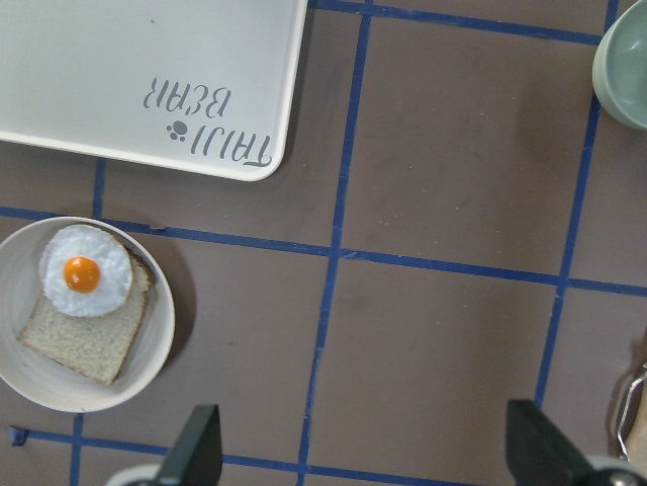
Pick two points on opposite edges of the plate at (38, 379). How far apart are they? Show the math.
Actual size ≈ 19.6 cm
Edge pixels: (87, 219), (87, 411)
Size in pixels = 411 - 219 = 192 px
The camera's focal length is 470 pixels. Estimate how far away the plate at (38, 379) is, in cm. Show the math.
Distance from the camera = focal length × actual size / size in pixels = 470 × 19.6 / 192 = 48.0 cm
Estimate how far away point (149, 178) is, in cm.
47.1
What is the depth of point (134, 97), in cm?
46.1
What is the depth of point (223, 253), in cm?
47.9
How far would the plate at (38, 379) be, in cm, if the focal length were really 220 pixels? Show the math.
Distance from the camera = focal length × actual size / size in pixels = 220 × 19.6 / 192 = 22.5 cm
